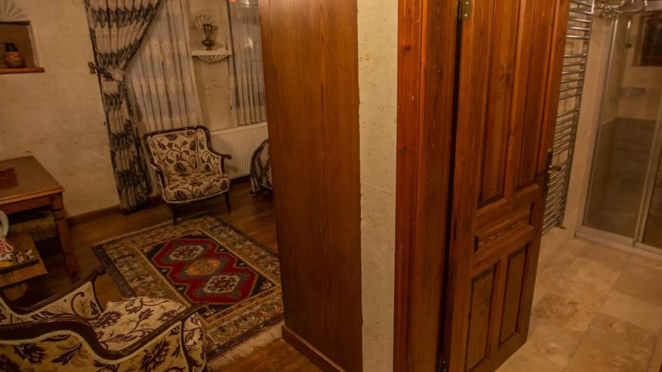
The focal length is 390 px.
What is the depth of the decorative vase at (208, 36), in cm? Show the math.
Endpoints: (209, 22), (207, 50)
Physical size ≈ 31.9 cm
Size in pixels = √((209 − 207)² + (50 − 22)²) = 28 px
Depth = focal length × physical size / size in pixels = 390 × 31.9 / 28 = 444.3 cm
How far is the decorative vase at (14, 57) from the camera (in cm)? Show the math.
Endpoints: (12, 42), (12, 68)
Physical size ≈ 22.9 cm
Size in pixels = 68 − 42 = 26 px
Depth = focal length × physical size / size in pixels = 390 × 22.9 / 26 = 343.5 cm
